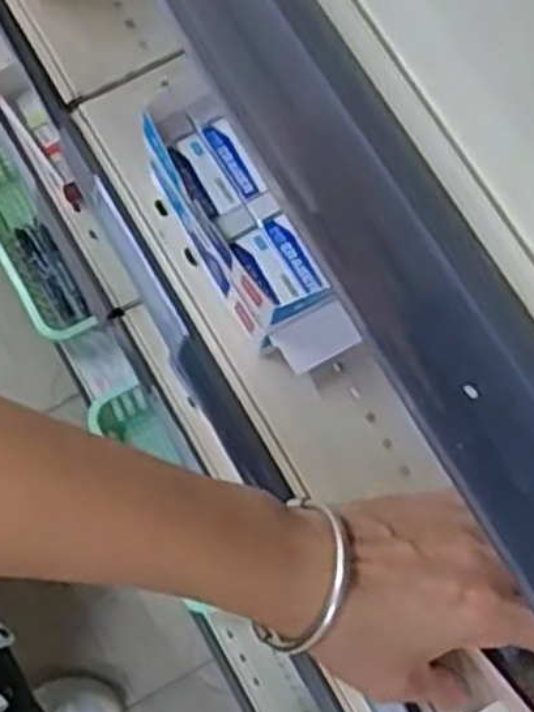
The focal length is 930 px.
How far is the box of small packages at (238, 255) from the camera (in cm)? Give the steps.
Opposite edges: (149, 110), (314, 372)
Actual size ≈ 14.4 cm
Size in pixels = √((314 - 149)² + (372 - 110)²) = 310 px
Distance = focal length · actual size / size in pixels = 930 · 14.4 / 310 = 43.2 cm
